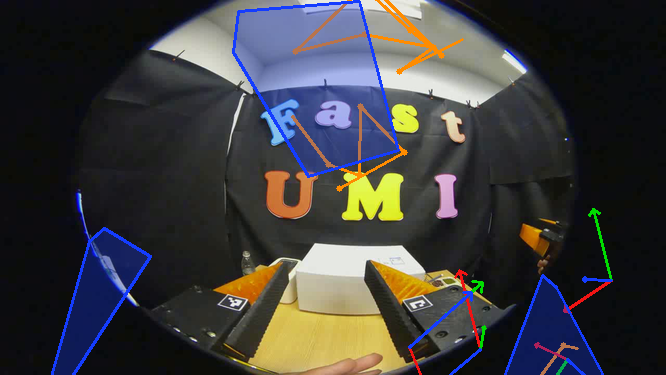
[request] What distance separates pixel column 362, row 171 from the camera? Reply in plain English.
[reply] Measured from the camera, pixel column 362, row 171 is 0.87 metres away.
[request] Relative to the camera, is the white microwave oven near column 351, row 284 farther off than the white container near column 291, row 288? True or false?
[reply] False.
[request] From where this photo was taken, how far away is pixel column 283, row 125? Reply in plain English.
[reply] The camera sees pixel column 283, row 125 at a depth of 0.91 metres.
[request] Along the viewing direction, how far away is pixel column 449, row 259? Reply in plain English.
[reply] Pixel column 449, row 259 appears at a camera distance of 0.71 metres.
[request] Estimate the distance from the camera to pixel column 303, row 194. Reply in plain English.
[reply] The depth of pixel column 303, row 194 is 0.87 metres.
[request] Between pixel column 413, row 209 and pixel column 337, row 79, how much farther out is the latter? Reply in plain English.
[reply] Seen from the camera, pixel column 337, row 79 lies further off than pixel column 413, row 209 by about 0.16 metres.
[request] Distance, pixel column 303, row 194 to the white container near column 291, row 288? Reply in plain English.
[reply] The vector from pixel column 303, row 194 to the white container near column 291, row 288 has a length of 0.54 metres.
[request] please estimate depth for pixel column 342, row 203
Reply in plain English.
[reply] The distance between the camera and pixel column 342, row 203 comes out to 0.86 metres.
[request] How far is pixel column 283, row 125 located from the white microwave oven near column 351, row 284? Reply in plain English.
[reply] The real-world distance between pixel column 283, row 125 and the white microwave oven near column 351, row 284 is approximately 0.97 metres.
